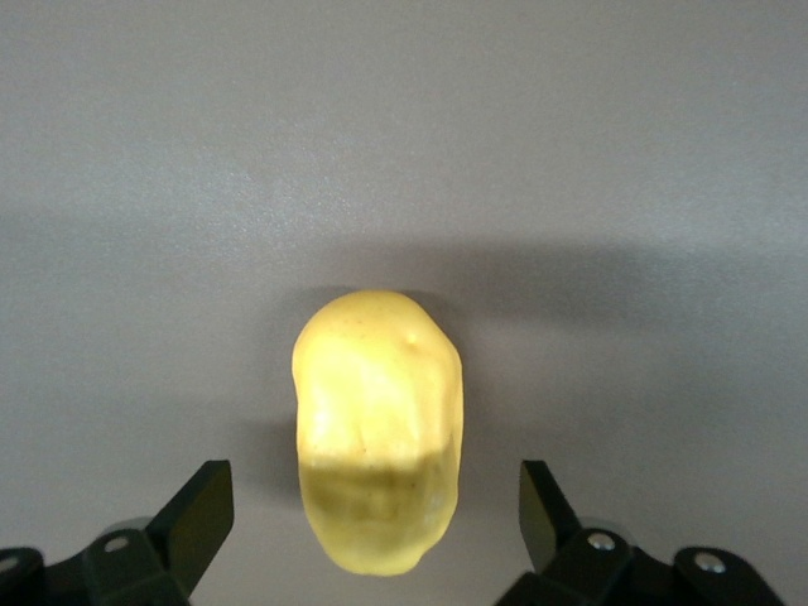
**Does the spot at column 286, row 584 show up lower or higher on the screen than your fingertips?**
Lower

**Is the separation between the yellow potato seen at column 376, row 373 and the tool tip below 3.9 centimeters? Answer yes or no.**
No

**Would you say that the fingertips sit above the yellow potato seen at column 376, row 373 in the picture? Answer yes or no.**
No

